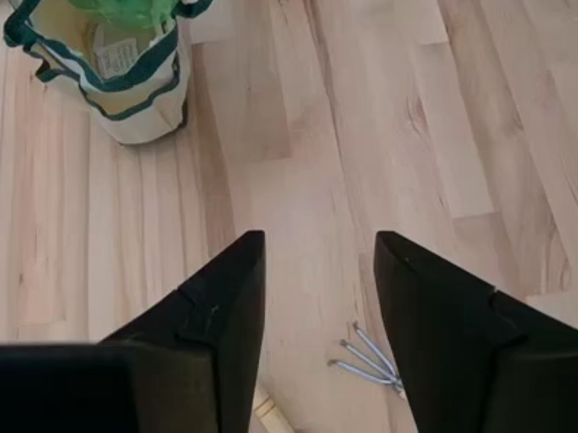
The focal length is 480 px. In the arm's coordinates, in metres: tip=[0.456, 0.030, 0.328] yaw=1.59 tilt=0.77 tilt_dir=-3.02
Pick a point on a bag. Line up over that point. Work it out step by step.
Bag: pixel (135, 97)
Going straight down, the gripper lands at: (332, 348)
Gap right in the image ≈ -0.148 m
Gap up in the image ≈ 0.181 m
Image right, in the arm's axes = (cos(yaw), sin(yaw)) = (cos(1.59), sin(1.59)) = (-0.019, 1.000)
Image up, in the arm's axes = (-sin(yaw), cos(yaw)) = (-1.000, -0.019)
Move = gap right × image right + gap up × image up = -0.148 × (-0.019, 1.000) + 0.181 × (-1.000, -0.019) = (-0.178, -0.151) m
New position = tip + move = (0.456, 0.030) + (-0.178, -0.151) = (0.278, -0.121) m
Length of the move = √((-0.178)² + (-0.151)²) = 0.233 m
Lined up to begin with (within 0.02 m)? 0.233 ≥ 0.02, so no
